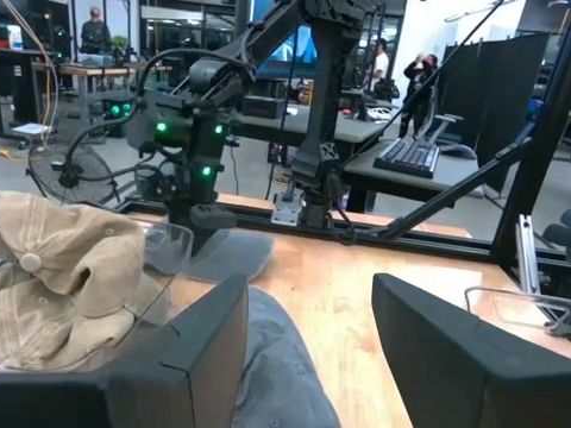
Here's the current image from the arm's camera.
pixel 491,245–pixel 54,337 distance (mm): 746
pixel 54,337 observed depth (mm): 301
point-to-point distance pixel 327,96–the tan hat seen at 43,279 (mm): 508
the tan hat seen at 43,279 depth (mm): 332
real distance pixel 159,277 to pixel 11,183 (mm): 3353
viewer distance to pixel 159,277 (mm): 412
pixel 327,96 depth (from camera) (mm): 662
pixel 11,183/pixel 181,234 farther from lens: pixel 11,183
